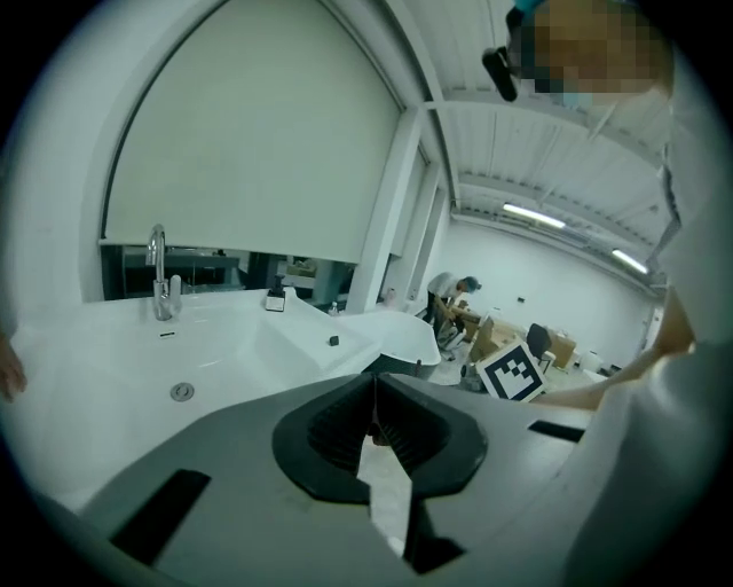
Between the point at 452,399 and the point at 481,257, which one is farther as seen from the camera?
the point at 481,257

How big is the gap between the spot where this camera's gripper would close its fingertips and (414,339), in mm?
1621

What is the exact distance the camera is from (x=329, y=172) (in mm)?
882

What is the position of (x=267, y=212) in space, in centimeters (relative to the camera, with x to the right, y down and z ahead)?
(-46.5, -36.5, 68.2)

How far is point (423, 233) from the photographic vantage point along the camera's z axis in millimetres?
2244

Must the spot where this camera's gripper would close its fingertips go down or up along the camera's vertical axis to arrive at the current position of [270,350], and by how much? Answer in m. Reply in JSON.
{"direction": "down", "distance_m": 0.123}

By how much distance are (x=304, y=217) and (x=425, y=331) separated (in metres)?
1.42

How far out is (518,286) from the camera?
3441 millimetres

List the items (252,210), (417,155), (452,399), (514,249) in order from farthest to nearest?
1. (514,249)
2. (417,155)
3. (252,210)
4. (452,399)

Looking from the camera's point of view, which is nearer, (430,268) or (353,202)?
(353,202)

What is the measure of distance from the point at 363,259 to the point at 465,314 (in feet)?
7.70

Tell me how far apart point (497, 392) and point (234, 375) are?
0.60m

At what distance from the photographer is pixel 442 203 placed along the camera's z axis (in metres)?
2.86

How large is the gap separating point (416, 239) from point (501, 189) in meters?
1.88

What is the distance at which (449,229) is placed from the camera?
3.94 m

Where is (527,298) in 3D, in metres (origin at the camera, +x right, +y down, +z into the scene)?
(3.863, 0.149, 3.366)

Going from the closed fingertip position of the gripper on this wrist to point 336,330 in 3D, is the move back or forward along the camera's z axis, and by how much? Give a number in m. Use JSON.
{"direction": "forward", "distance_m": 0.464}

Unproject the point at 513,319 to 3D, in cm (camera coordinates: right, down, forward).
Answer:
(357.7, 66.4, 354.3)

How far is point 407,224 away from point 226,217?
2.03 m

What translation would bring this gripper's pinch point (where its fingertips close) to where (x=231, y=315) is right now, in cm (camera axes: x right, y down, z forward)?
(-45.8, 2.3, 36.8)

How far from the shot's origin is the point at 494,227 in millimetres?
3458

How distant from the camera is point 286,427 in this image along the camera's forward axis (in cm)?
5.2

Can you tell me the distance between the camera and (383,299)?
2.55 m

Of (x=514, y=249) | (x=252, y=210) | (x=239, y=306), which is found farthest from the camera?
(x=514, y=249)

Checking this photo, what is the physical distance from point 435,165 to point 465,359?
2.81m

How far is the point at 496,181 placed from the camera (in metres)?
2.26
